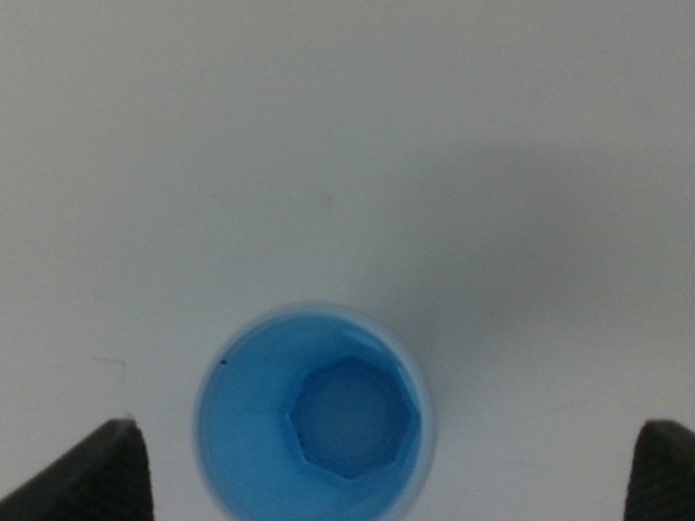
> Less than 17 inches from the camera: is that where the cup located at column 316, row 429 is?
yes
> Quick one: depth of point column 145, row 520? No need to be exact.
roughly 12 centimetres
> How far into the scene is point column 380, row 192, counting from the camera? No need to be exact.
roughly 31 centimetres
